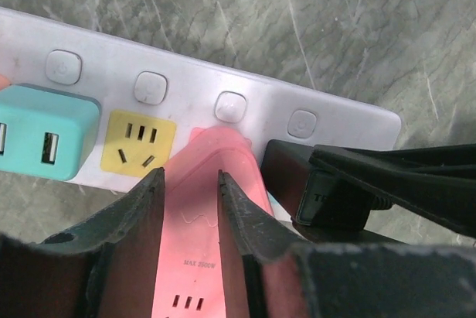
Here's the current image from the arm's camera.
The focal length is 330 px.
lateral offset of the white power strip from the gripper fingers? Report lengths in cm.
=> 6.6 cm to the left
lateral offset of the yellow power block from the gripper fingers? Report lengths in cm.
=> 2.8 cm to the left
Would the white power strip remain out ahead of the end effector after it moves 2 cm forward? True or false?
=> true
